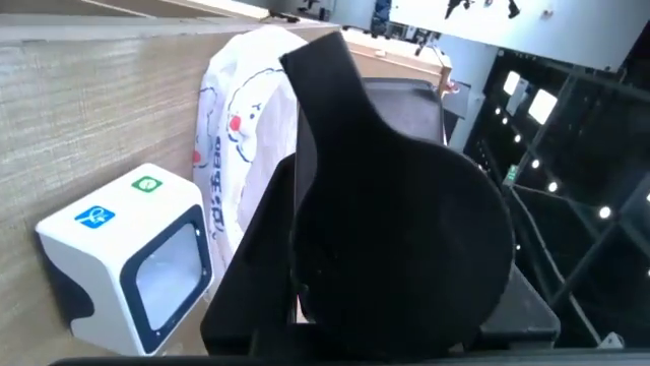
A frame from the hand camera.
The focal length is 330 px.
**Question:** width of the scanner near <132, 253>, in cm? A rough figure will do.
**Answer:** The breadth of the scanner near <132, 253> is about 10 centimetres.

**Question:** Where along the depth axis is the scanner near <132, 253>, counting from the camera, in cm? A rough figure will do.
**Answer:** In this image, the depth of the scanner near <132, 253> is roughly 21 centimetres.

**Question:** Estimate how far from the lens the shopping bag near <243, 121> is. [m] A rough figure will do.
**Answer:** The camera is separated from the shopping bag near <243, 121> by 0.30 metres.

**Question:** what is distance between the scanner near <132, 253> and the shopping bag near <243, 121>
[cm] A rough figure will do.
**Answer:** A straight line from the scanner near <132, 253> to the shopping bag near <243, 121> would be 14 centimetres long.

